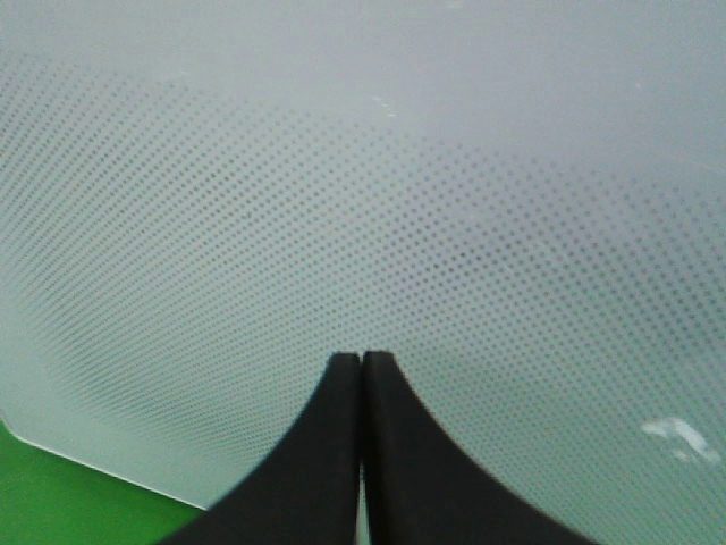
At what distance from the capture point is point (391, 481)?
7.2 centimetres

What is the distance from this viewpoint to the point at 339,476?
7.3 cm

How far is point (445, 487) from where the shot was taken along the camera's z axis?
70mm

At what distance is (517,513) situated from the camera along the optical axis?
64 millimetres

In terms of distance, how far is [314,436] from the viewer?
8.4cm

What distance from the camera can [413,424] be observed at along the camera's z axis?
8.7 centimetres

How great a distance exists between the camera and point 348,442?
8.2 cm

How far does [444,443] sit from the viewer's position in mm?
82

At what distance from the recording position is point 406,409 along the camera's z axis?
9.2 cm

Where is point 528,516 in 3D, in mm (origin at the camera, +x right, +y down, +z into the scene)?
(19, 30, 64)
